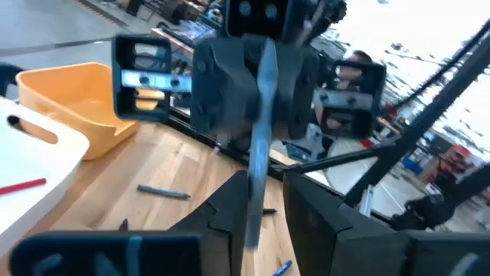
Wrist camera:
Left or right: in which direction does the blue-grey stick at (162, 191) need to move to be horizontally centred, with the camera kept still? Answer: right
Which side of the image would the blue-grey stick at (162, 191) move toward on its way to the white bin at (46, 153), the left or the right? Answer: left
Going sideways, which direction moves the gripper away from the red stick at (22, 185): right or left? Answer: right
